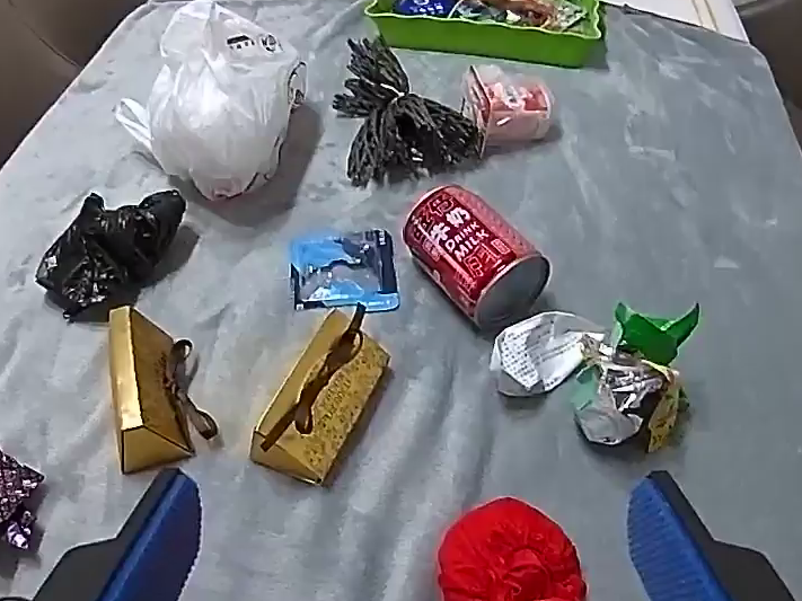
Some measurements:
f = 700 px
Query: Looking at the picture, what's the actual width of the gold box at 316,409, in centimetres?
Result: roughly 5.1cm
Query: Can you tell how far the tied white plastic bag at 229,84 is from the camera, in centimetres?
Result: roughly 46.3cm
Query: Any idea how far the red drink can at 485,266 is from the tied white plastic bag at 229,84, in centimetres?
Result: roughly 22.1cm
